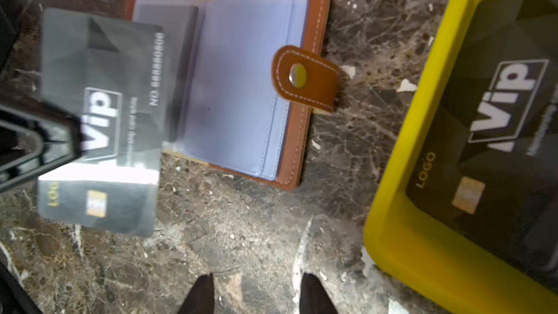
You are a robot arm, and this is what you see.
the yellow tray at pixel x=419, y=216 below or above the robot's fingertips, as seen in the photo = above
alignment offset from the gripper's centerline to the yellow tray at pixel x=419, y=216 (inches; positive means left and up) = [-2.8, 0.2]
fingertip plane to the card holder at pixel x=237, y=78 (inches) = 3.9
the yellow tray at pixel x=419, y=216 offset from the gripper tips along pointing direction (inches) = 1.1
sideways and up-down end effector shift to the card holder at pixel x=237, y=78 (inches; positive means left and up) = [0.3, 1.5]
